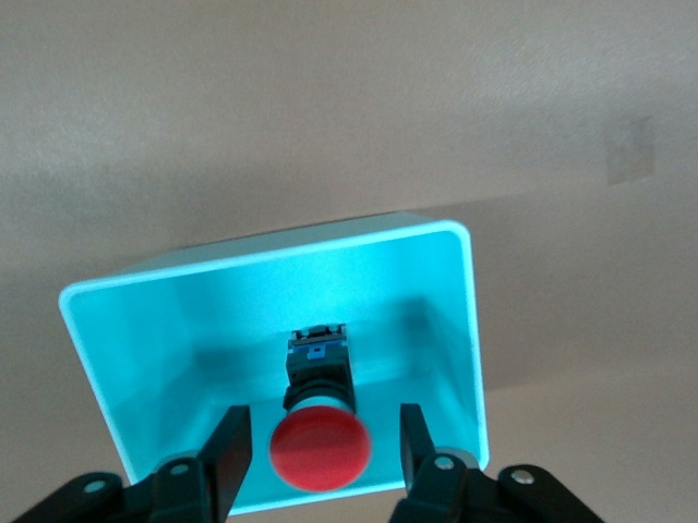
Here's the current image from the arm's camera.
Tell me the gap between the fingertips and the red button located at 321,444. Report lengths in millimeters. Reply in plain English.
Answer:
The red button located at 321,444 sits 13 millimeters from the gripper's fingertips.
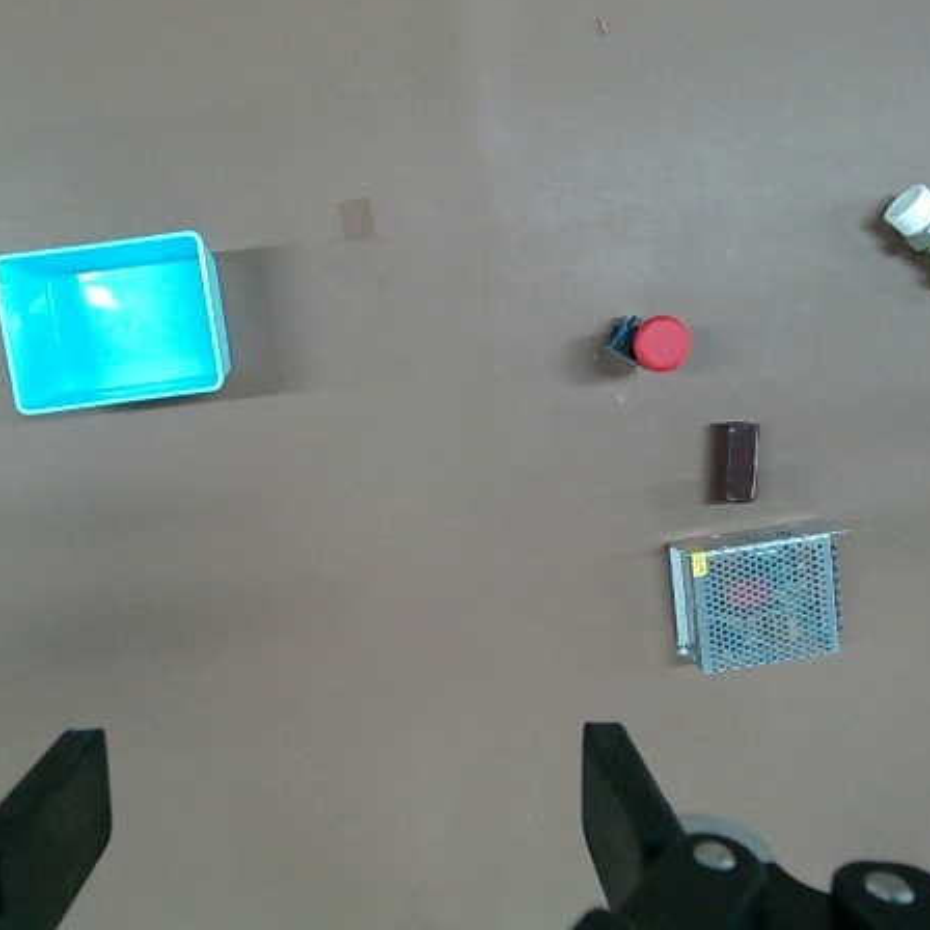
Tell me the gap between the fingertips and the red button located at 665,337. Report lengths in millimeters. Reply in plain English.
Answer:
The red button located at 665,337 sits 441 millimeters from the gripper's fingertips.
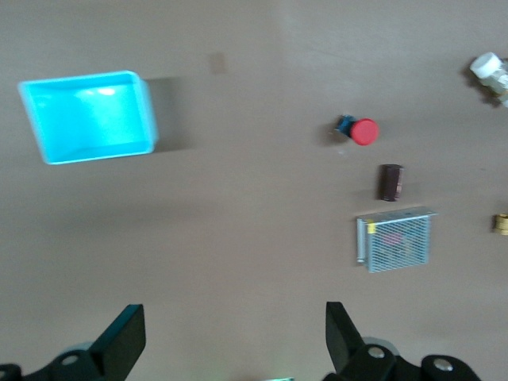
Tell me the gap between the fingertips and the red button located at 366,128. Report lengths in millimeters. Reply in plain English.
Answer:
The red button located at 366,128 sits 347 millimeters from the gripper's fingertips.
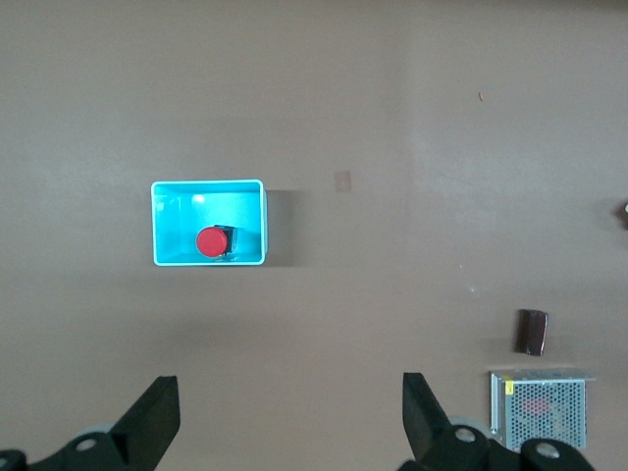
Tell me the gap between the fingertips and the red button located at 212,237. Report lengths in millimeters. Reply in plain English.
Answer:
The red button located at 212,237 sits 334 millimeters from the gripper's fingertips.
